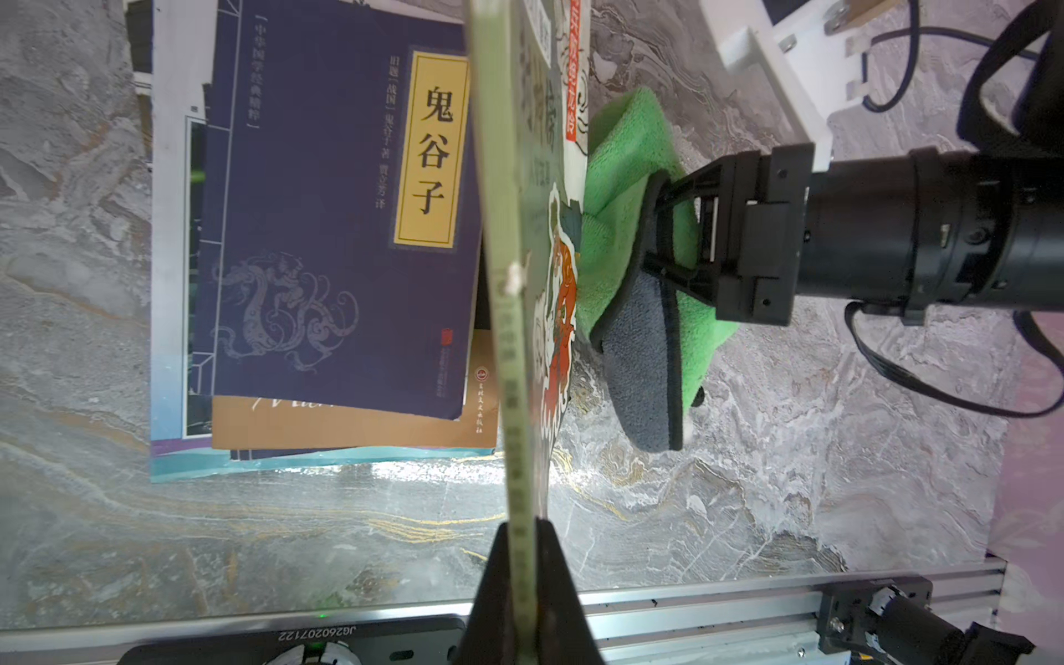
Estimate how far from the lens the illustrated cover near (341, 231) is. I need it in mm. No need to be exact. Tell me briefly.
Around 183mm.
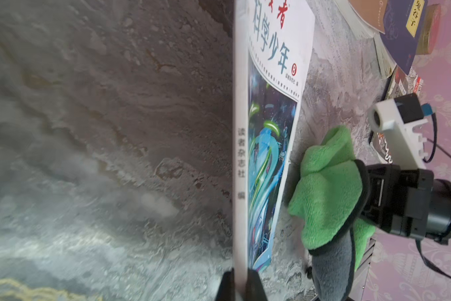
Estimate how far from the lens the green cloth near (325, 196) is. I need it in mm. No need to be exact. Tell me briefly.
Around 245mm.
